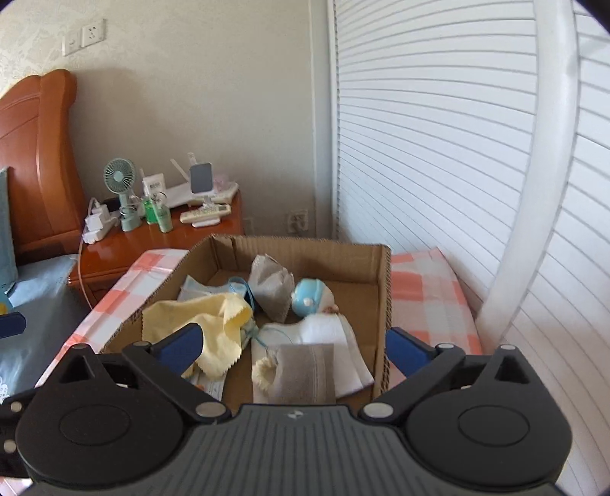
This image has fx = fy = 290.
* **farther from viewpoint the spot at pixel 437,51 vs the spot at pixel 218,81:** The spot at pixel 218,81.
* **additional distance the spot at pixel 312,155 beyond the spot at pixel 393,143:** 40.4cm.
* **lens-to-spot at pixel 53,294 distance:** 53.1cm.
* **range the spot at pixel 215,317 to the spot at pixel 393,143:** 49.6cm.
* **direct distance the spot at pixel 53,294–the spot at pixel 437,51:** 97.6cm.
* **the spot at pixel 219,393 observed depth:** 24.2cm.
